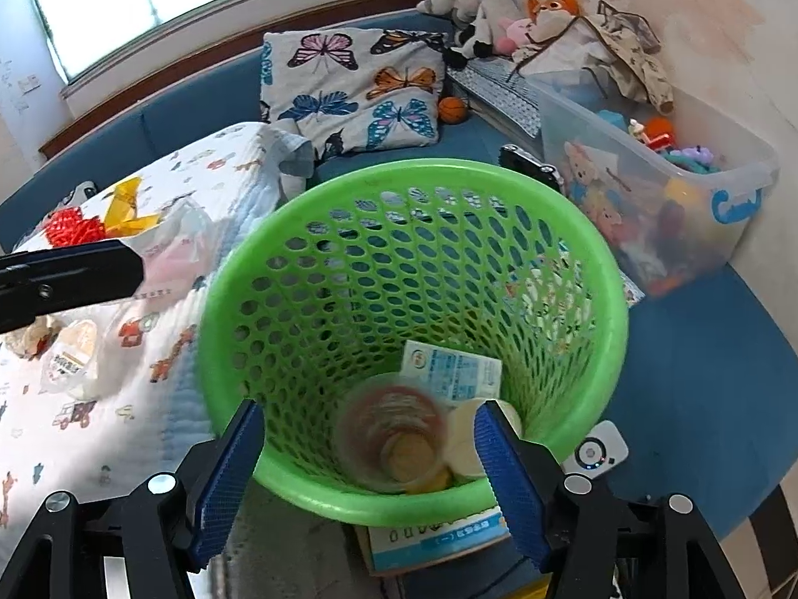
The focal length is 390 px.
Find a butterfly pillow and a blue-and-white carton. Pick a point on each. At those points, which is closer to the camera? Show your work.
Butterfly pillow: at (354, 86), depth ≈ 102.7 cm
Blue-and-white carton: at (453, 372), depth ≈ 38.7 cm
Compare the depths: 38.7 < 102.7
Closer: blue-and-white carton
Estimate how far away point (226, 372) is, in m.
0.224
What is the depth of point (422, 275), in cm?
38.0
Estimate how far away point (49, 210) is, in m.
1.195
